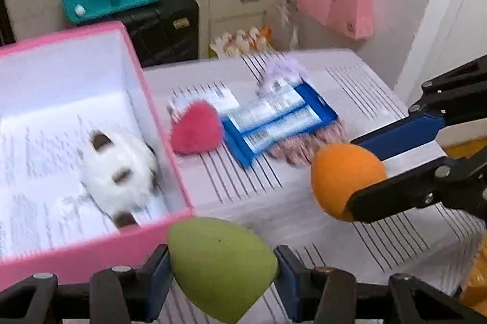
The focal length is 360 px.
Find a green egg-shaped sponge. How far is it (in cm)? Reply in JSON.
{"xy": [216, 262], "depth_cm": 13.0}
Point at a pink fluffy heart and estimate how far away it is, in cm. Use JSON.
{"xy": [196, 128], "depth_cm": 38.8}
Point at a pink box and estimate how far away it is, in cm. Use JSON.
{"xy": [57, 262], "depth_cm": 21.3}
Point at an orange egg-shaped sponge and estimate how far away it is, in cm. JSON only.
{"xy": [341, 171], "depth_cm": 17.3}
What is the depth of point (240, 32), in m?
1.36
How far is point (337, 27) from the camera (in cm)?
100.0
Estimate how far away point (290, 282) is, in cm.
11.7
